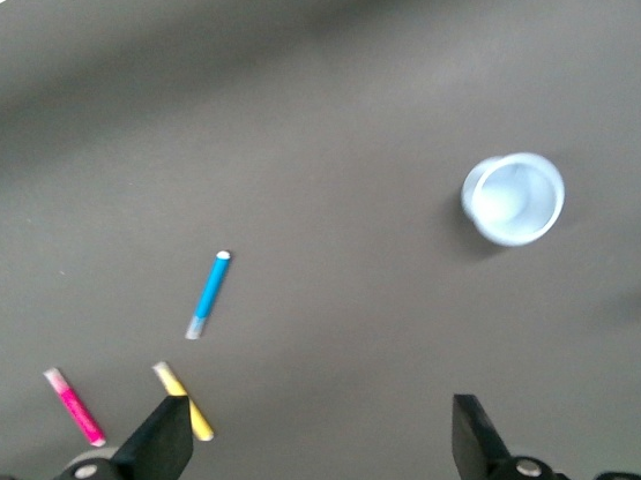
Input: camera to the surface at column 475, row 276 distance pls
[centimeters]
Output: 56.3 cm.
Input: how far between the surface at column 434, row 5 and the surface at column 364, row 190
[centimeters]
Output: 22.9 cm.
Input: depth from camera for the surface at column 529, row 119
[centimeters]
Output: 52.3 cm.
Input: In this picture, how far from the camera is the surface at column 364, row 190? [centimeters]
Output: 56.1 cm.
